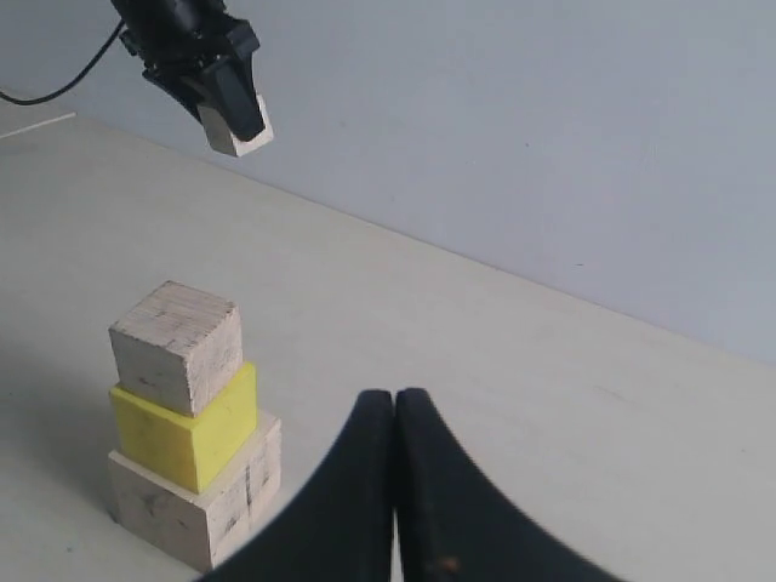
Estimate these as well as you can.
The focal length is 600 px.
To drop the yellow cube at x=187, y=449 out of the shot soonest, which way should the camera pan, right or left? right
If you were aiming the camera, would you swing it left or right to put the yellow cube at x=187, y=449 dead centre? left
